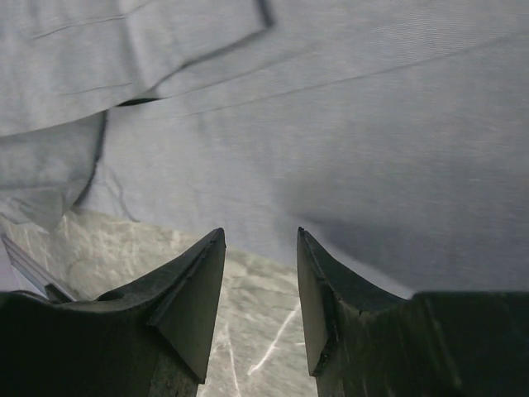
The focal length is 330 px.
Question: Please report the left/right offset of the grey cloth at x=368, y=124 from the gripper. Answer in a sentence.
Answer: The side offset from the fingertips to the grey cloth at x=368, y=124 works out to 4.4 centimetres to the right.

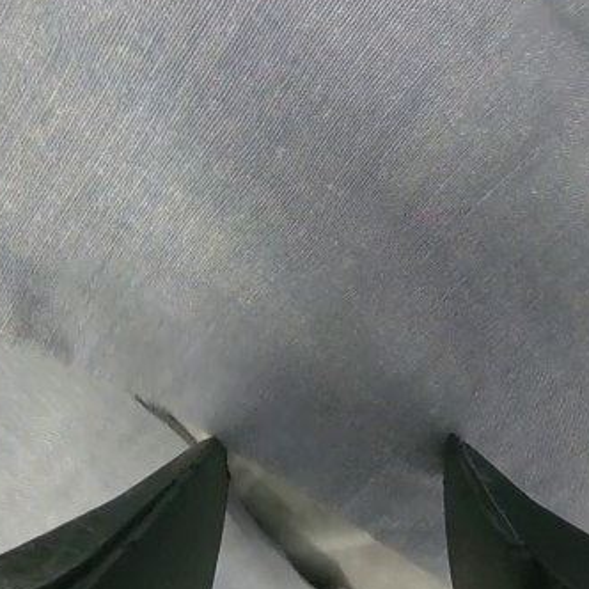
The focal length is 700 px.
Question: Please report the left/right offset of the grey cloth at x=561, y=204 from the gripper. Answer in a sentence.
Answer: The side offset from the fingertips to the grey cloth at x=561, y=204 works out to 3.9 centimetres to the right.

